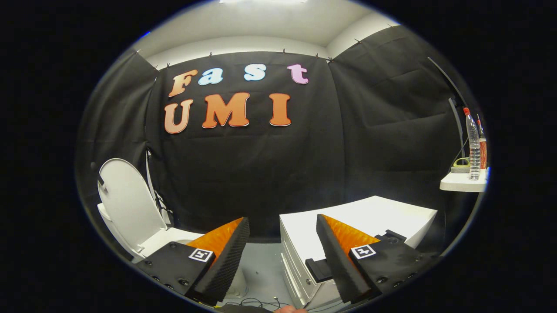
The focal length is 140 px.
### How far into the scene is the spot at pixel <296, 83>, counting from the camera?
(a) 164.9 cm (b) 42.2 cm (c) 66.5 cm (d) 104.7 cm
d

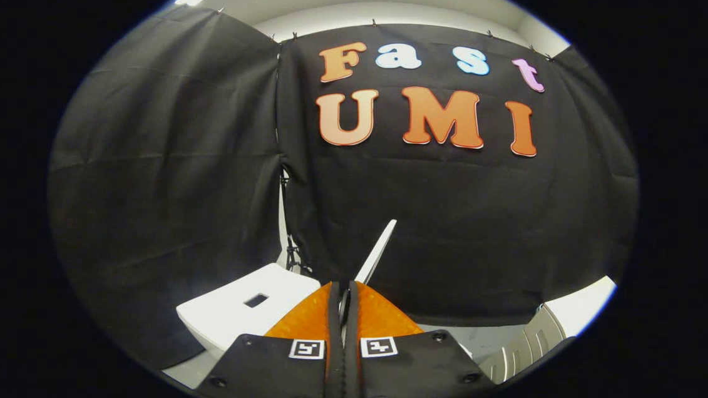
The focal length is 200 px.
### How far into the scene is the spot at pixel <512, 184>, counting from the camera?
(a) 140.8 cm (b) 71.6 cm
b

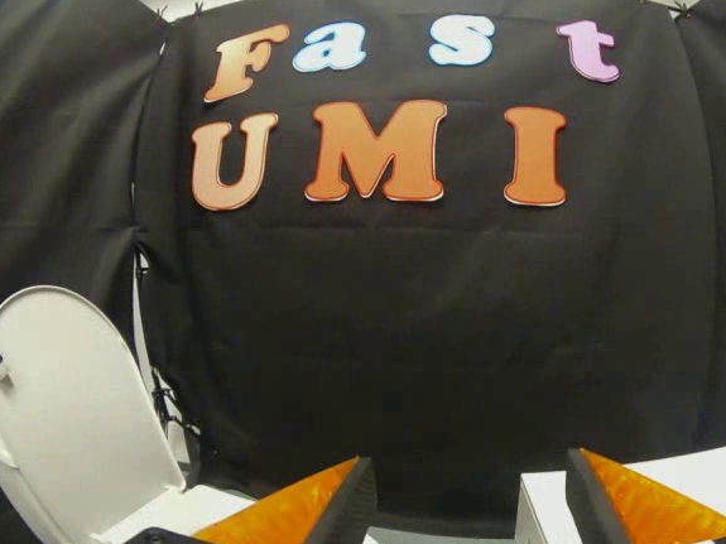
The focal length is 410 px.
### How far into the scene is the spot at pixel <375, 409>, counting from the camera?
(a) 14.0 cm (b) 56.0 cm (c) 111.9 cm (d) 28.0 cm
c

